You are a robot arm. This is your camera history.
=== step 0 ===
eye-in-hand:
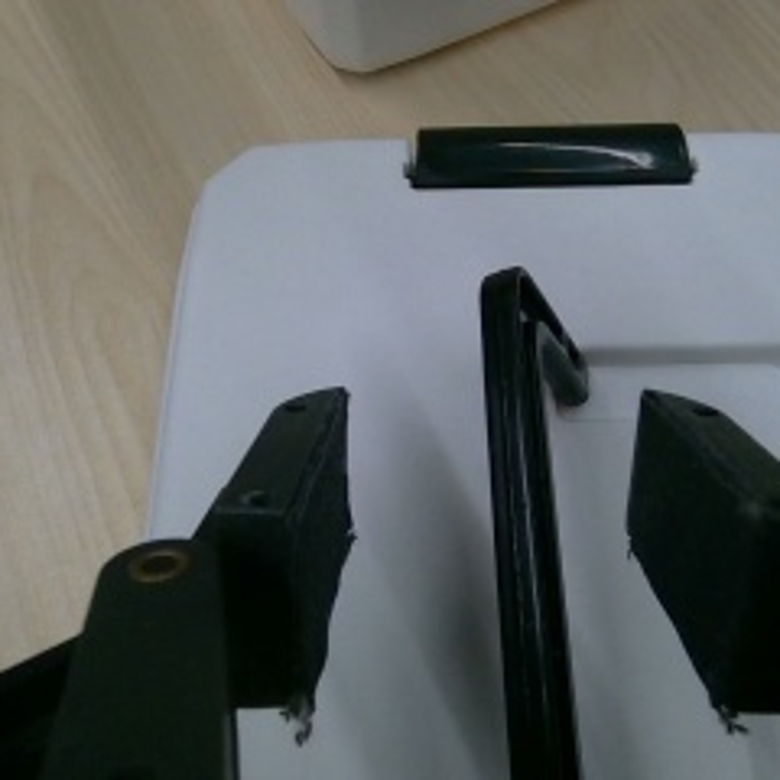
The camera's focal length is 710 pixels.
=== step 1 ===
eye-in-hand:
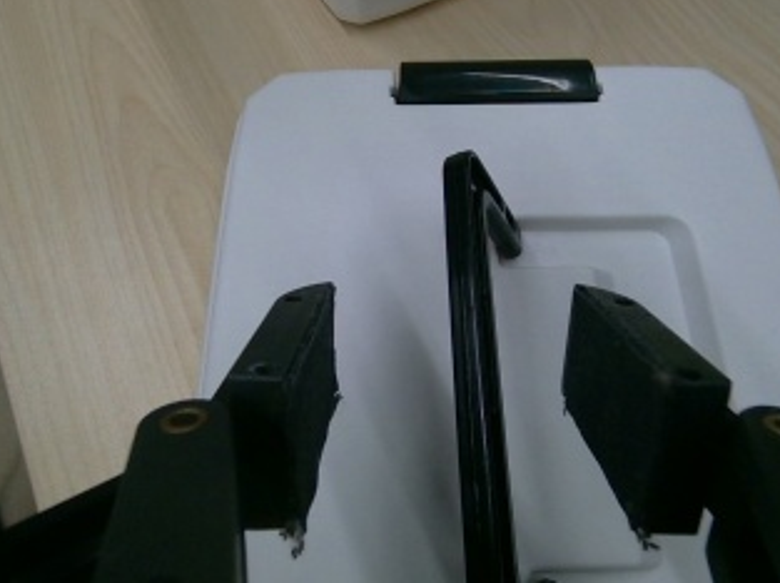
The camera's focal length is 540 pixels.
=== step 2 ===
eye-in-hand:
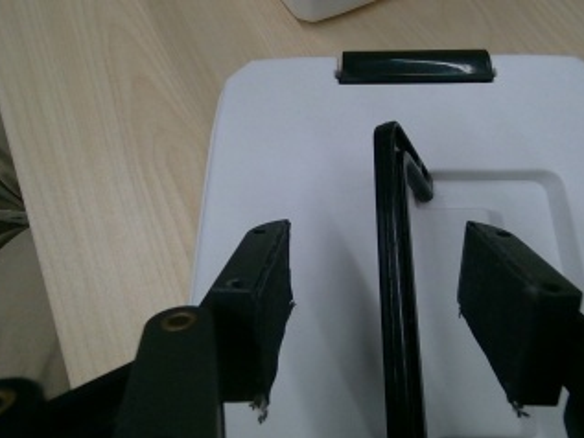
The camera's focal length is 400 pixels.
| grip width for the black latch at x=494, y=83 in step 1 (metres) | 0.015 |
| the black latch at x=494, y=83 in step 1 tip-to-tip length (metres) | 0.067 |
